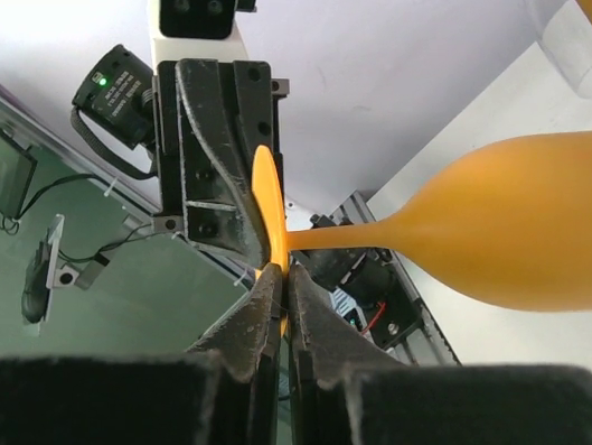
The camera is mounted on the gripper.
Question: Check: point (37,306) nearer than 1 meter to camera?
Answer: Yes

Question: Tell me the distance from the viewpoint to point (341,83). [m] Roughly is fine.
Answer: Approx. 0.80 meters

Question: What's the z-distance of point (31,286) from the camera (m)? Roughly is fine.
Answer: Approx. 0.69 meters

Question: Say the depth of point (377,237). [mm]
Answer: Approx. 179 millimeters

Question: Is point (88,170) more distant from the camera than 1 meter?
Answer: No

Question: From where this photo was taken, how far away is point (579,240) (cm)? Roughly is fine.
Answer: Approx. 16 centimeters

